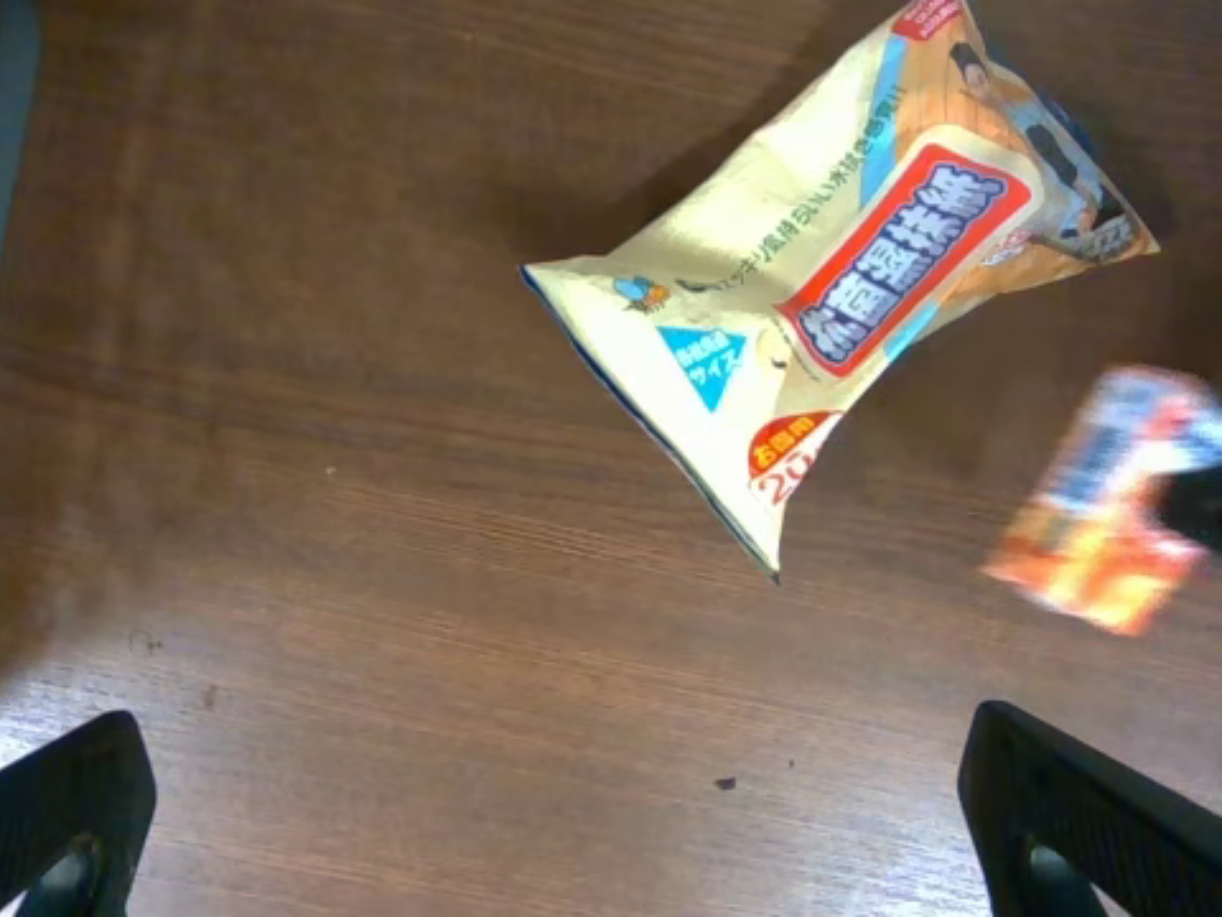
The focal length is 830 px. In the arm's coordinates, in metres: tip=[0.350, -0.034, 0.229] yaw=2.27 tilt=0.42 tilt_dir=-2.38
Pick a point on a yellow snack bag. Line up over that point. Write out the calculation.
Yellow snack bag: at (912, 199)
Spot straight below the gripper: (575, 526)
Gap right in the image ≈ 0.114 m
Gap up in the image ≈ 0.118 m
Image right, in the arm's axes = (cos(yaw), sin(yaw)) = (cos(2.27), sin(2.27)) = (-0.644, 0.765)
Image up, in the arm's axes = (-sin(yaw), cos(yaw)) = (-0.765, -0.644)
Move = gap right × image right + gap up × image up = 0.114 × (-0.644, 0.765) + 0.118 × (-0.765, -0.644) = (-0.164, 0.011) m
Target = tip + move = (0.350, -0.034) + (-0.164, 0.011) = (0.186, -0.023) m
Length of the move = √((-0.164)² + 0.011²) = 0.164 m
Lined up before moving (within 0.02 m)? 0.164 ≥ 0.02, so no
